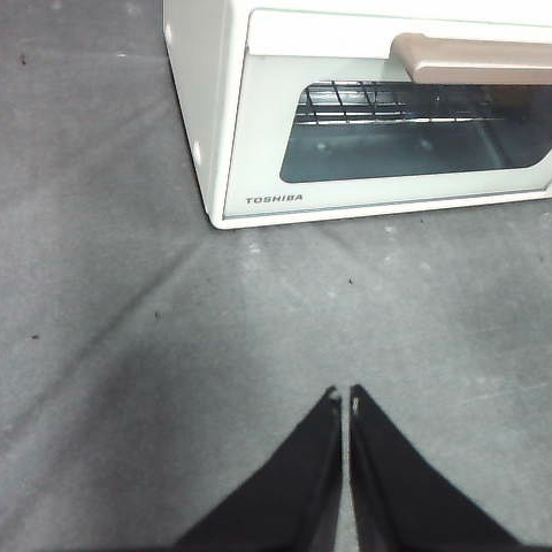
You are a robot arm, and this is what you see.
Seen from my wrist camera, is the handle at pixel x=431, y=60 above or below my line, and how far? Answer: Up by 8.1 cm.
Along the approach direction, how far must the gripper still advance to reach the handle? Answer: Roughly 16.5 cm.
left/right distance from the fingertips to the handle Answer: Right by 4.2 cm.
